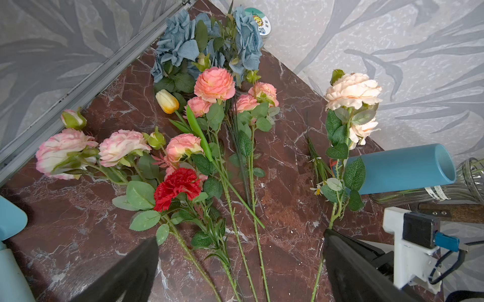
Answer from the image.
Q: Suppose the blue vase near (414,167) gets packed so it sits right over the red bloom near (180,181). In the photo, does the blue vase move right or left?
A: left
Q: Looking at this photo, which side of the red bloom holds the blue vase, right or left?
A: right
